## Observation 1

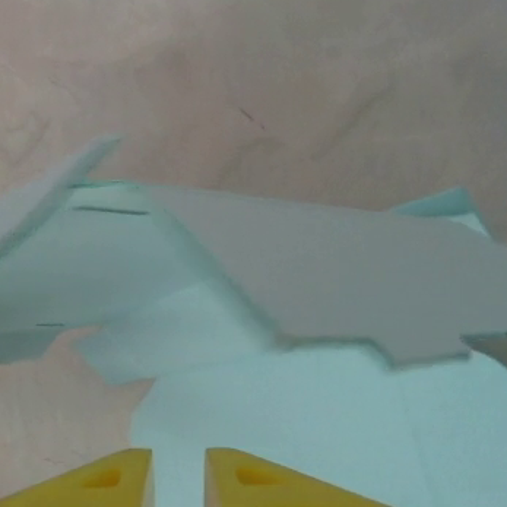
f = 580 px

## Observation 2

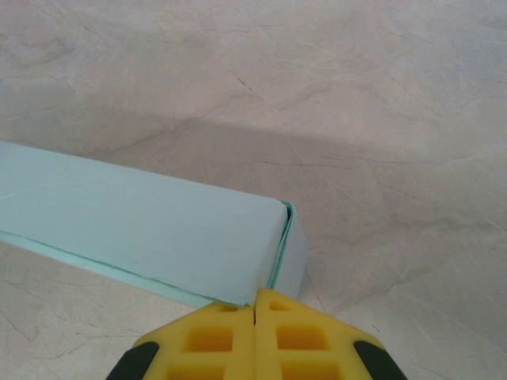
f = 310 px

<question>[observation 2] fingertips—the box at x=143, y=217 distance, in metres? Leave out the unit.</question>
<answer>0.049</answer>
